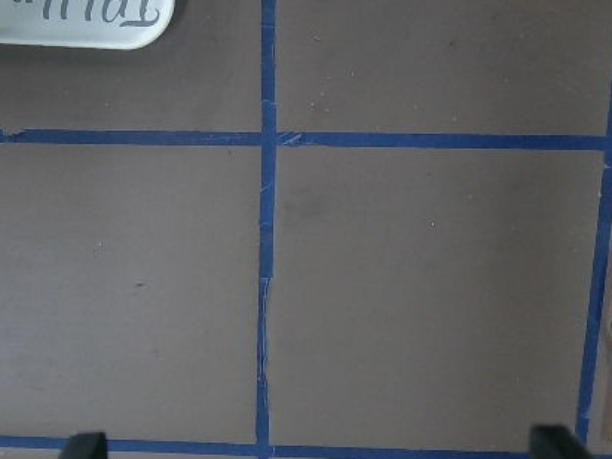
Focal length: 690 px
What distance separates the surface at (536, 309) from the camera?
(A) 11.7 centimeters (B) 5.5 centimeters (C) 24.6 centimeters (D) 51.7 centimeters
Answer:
(D) 51.7 centimeters
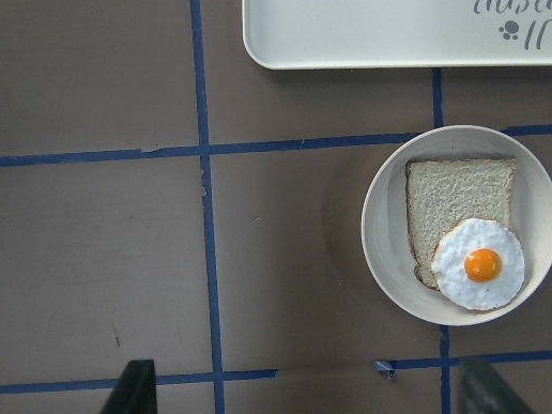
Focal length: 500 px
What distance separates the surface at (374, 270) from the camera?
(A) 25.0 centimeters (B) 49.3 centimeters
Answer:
(B) 49.3 centimeters
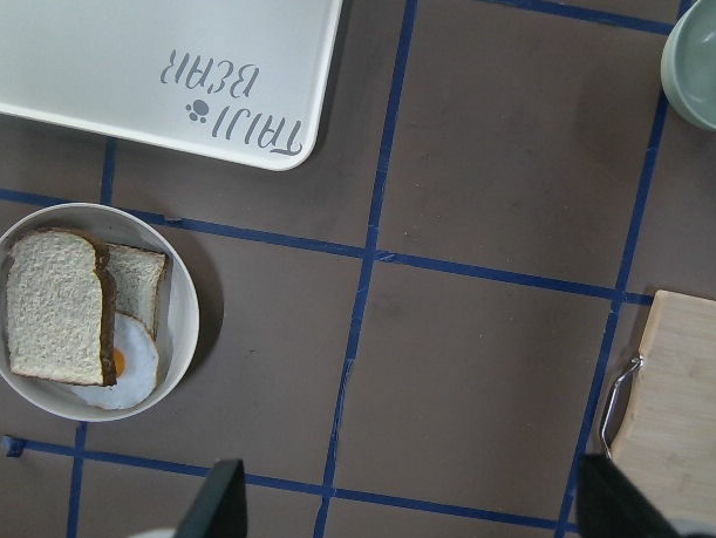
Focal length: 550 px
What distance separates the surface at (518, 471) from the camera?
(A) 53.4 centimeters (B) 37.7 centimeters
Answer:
(A) 53.4 centimeters
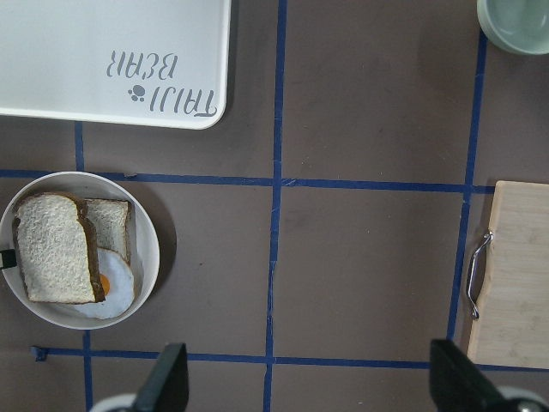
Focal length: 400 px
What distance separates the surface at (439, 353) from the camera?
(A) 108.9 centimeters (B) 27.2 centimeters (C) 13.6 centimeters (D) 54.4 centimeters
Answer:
(C) 13.6 centimeters
